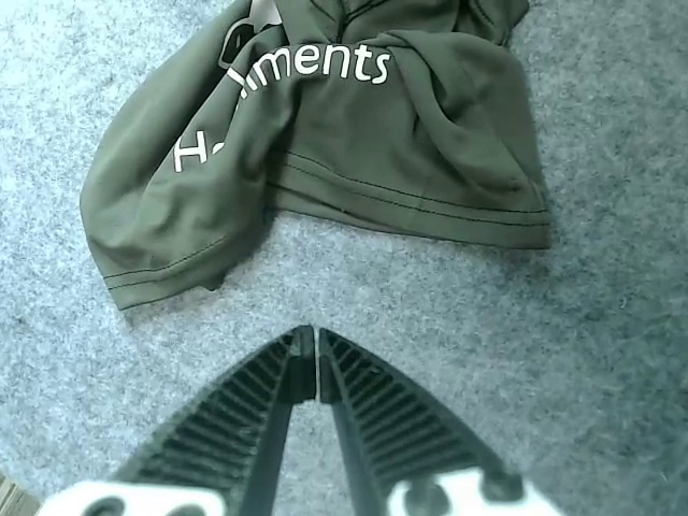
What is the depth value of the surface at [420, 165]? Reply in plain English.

The surface at [420, 165] sits about 23.4 cm away.

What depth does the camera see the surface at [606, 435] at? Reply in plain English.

It's about 23.2 cm away.

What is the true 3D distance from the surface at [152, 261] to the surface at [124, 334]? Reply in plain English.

About 5.5 cm apart.

